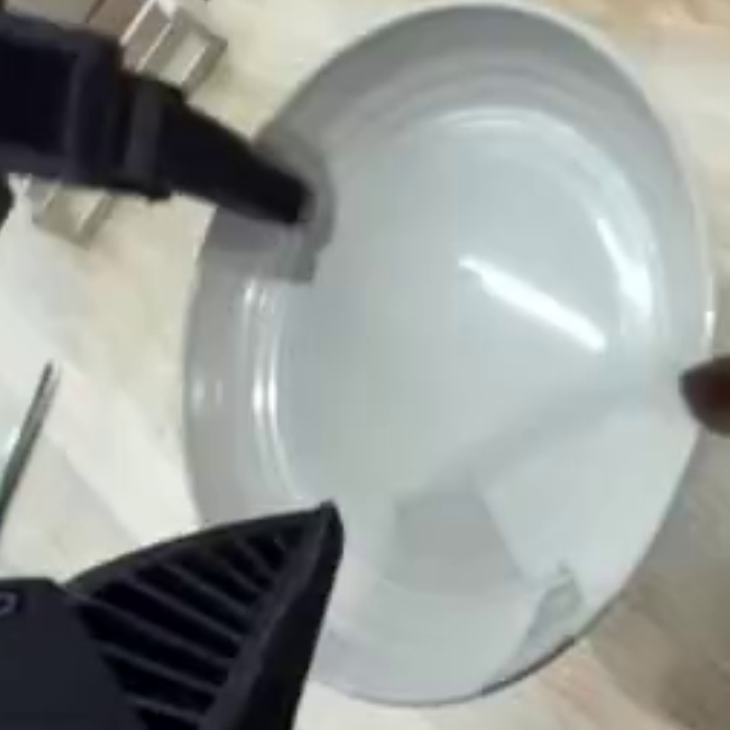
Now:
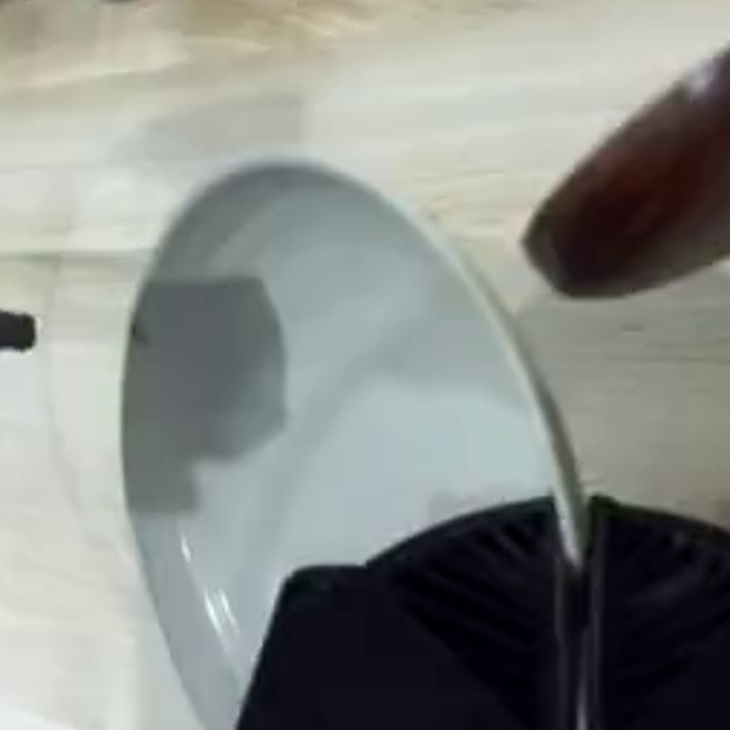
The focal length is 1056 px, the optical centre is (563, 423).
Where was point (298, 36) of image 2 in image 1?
[638, 12]
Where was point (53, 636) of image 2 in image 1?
hidden
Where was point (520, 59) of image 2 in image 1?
out of view
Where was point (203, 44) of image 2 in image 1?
out of view
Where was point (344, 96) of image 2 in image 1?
[654, 84]
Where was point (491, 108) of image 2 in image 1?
out of view
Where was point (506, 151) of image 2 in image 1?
out of view
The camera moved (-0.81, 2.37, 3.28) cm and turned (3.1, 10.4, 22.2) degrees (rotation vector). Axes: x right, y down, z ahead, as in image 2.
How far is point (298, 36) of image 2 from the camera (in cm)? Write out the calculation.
In image 1: (638, 12)
Lens distortion: small
Without the rotation = (638, 12) rotated by (-3.1, -10.4, -22.2) degrees = (301, 108)
Parallax in y = 108 - 36 = 72 px
Pixels from centre = 108 - 423 = -315 px
Depth = (focal length * move down - pixels from centre * move ahead) / parallax = (1056 * 2.37 - (-315) * 3.28) / 72 = (2502.72 - (-1033.2)) / 72 = 3535.92 / 72 = 49.1 cm
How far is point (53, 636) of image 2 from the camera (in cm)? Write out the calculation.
In image 1: hidden, so can't triangulate
Depth ~ 51.2 cm
